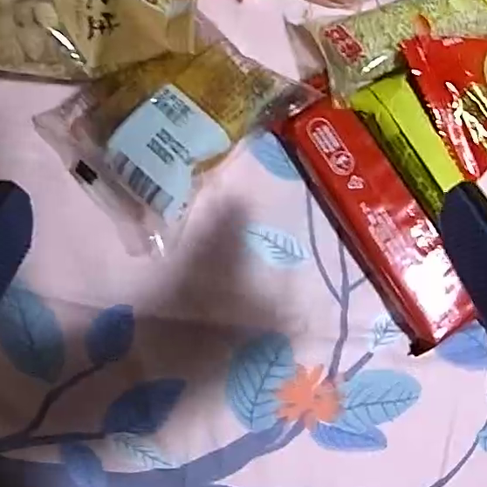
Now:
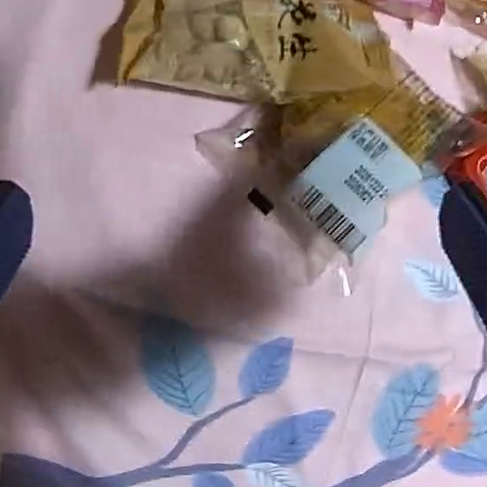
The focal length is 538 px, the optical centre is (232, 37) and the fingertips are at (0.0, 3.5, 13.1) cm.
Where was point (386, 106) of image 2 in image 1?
[190, 72]
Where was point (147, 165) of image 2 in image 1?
out of view
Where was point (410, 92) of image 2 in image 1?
[219, 58]
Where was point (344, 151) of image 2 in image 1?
[146, 116]
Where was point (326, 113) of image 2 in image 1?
[134, 84]
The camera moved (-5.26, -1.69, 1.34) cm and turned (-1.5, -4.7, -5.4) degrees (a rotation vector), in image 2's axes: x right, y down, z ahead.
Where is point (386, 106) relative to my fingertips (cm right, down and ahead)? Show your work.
Same point in image 1: (190, 72)
Lens distortion: small
With the camera's turn undone = (190, 72) rotated by (1.5, 4.7, 5.4) degrees = (232, 56)
Disparity in x = 232 - 386 = -154 px
Pixels from centre = 232 - 232 = 0 px
Depth = (focal length * move right - pixels from centre * move ahead) / disparity = (538 * (-5.26) - 0 * 1.34) / (-154) = (-2829.88 - 0) / (-154) = -2829.88 / (-154) = 18.4 cm
Right of the camera: about 5.5 cm
Down from the camera: about 2.4 cm
Offset = (right, down, depth) - fingertips = (5.5, 2.4, 18.4) - (0.0, 3.5, 13.1) = (5.5, -1.1, 5.3) cm
Would the fingertips close on that exact spot? no
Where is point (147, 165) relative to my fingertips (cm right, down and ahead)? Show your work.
Same point in image 1: out of view, so can't triangulate
Depth by eye: about 19.4 cm
Right of the camera: about -3.2 cm
Down from the camera: about 4.8 cm
Offset = (right, down, depth) - fingertips = (-3.2, 4.8, 19.4) - (0.0, 3.5, 13.1) = (-3.2, 1.3, 6.3) cm
Would the fingertips close on that exact spot? no
